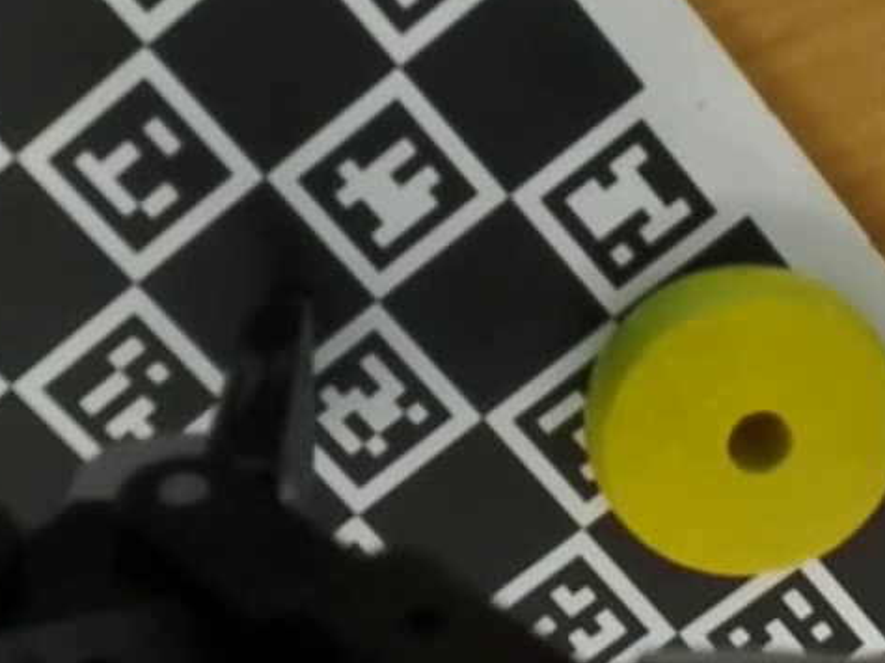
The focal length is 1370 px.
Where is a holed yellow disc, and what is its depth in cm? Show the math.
Location: (746, 414)
Edge pixels: (633, 532), (853, 312)
Span in the image = sqrt((853 - 633)^2 + (532 - 312)^2) = 311 px
Actual span: about 3.6 cm
Depth = focal length * actual span / span in the image = 1370 * 3.6 / 311 = 15.9 cm
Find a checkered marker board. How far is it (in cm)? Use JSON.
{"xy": [108, 0], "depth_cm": 15.0}
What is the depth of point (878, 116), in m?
0.164
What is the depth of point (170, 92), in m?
0.153
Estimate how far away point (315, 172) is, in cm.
15.6
